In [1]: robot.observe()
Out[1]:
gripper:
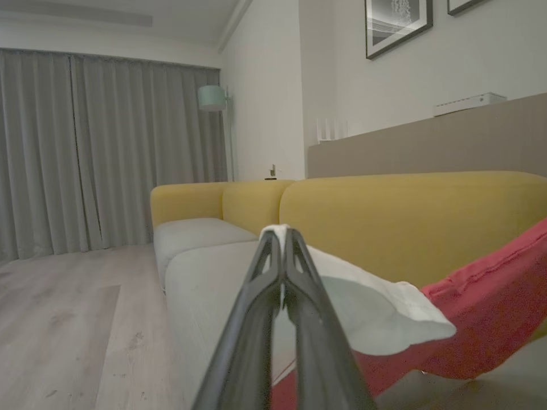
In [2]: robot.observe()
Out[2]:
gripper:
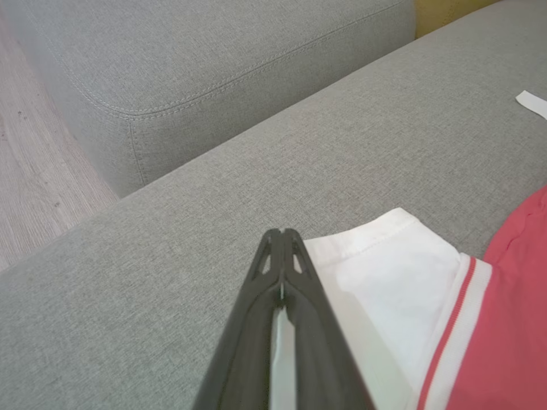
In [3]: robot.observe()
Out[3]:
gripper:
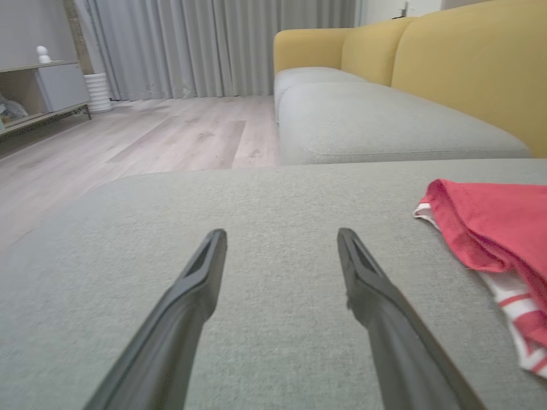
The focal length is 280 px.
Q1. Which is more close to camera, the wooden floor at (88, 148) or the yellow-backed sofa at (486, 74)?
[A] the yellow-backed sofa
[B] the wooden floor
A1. [A]

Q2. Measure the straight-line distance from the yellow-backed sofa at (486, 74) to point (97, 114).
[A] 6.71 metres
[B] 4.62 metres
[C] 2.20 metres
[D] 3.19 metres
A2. [D]

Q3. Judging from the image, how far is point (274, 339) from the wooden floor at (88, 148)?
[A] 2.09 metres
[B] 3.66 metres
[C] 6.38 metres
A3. [A]

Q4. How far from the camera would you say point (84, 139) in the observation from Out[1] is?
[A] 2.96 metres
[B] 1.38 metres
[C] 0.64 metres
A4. [A]

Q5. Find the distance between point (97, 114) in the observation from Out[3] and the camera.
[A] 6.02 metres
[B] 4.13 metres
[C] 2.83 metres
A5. [C]

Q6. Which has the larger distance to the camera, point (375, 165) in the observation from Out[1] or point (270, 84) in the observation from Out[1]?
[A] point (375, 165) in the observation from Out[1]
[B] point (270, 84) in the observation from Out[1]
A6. [B]

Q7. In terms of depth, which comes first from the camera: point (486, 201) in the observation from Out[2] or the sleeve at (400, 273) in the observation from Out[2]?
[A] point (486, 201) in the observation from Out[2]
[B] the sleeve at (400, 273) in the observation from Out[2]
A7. [B]

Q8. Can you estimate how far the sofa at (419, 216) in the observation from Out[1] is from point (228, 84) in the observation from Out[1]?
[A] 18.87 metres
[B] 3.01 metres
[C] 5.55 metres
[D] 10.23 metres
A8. [B]

